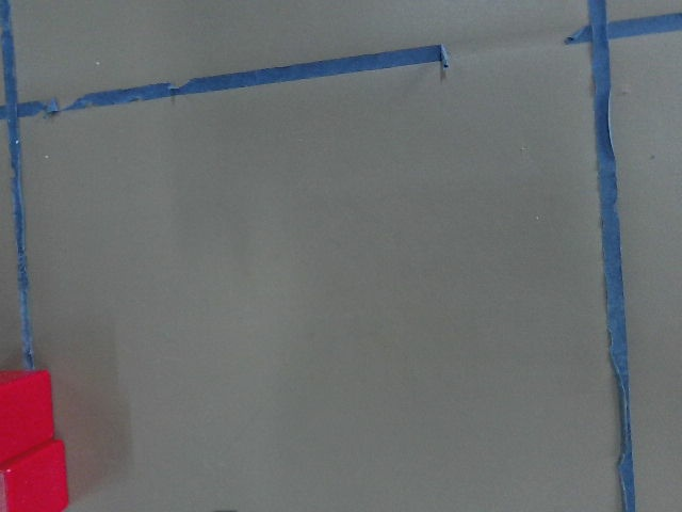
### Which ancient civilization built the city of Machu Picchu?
The Inca

### Tell me the distance from the viewpoint to the paired blocks near <28, 443>.
approx. 33.2 cm

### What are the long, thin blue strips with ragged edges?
Strips of tape

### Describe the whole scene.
The view looks down on a mostly empty grey surface. Worn blue tape runs along the left and right sides and across the top, with a gap in the top line. Bright red blocks are partly visible in the lower left corner.

### Tell me the distance between the camera and the spot at pixel <376, 382>.
approx. 31.7 cm

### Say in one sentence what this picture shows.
A plain grey surface is marked with strips of blue tape, and red blocks sit at the lower left edge.

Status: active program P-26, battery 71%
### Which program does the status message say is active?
P-26

### please estimate depth for the spot at pixel <12, 57>
approx. 35.7 cm

